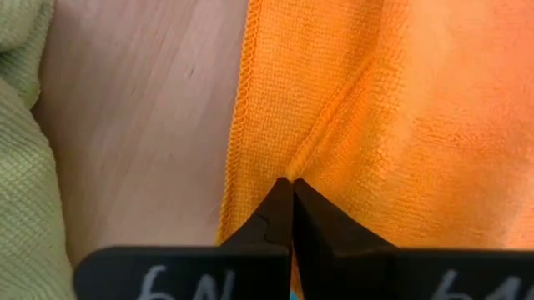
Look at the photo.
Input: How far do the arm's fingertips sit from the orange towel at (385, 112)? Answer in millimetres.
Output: Estimated at 48 millimetres.
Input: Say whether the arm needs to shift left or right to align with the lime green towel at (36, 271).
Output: left
